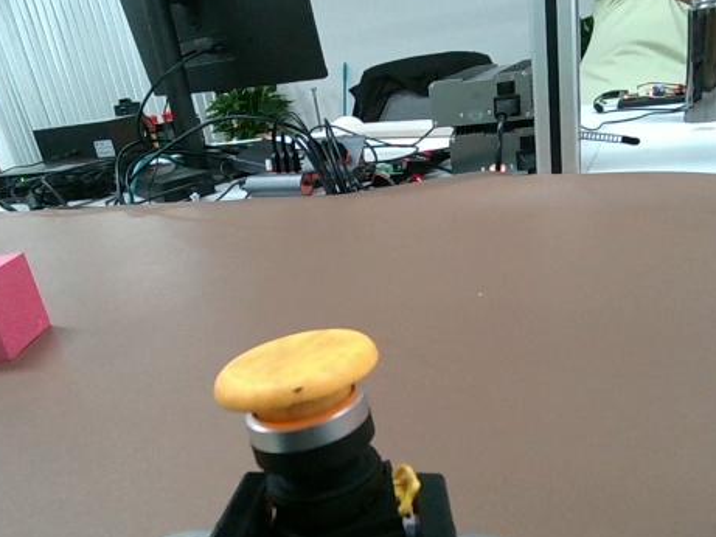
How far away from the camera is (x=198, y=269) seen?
0.54m

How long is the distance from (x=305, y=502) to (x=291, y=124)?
766mm

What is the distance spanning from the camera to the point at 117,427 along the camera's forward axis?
12.00 inches

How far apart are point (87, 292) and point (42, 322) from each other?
78mm

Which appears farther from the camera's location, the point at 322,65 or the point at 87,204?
the point at 87,204

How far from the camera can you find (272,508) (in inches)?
6.00

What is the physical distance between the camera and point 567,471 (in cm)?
21.9

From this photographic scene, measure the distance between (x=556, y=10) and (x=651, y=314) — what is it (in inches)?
14.77

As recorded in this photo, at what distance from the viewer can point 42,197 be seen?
1.06 meters

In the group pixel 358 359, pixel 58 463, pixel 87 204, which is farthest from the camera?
pixel 87 204

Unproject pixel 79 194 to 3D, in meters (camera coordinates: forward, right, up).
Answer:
(1.079, -0.486, 0.128)

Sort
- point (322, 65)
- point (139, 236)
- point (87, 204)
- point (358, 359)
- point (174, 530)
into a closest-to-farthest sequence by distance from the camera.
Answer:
point (358, 359) → point (174, 530) → point (139, 236) → point (322, 65) → point (87, 204)

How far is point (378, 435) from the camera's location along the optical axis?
0.26 meters

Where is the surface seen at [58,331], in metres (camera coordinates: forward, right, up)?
(0.449, -0.221, -0.047)

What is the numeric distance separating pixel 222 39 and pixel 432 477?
0.97m

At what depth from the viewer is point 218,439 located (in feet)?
0.91

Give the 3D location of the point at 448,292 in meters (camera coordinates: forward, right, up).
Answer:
(0.400, 0.060, -0.016)

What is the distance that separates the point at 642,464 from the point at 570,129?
449 mm

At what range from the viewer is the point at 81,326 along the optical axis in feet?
1.47

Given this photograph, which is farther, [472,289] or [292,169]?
[292,169]

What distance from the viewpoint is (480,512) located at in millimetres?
207

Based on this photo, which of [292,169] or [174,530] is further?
[292,169]

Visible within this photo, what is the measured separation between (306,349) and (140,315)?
35.0 centimetres
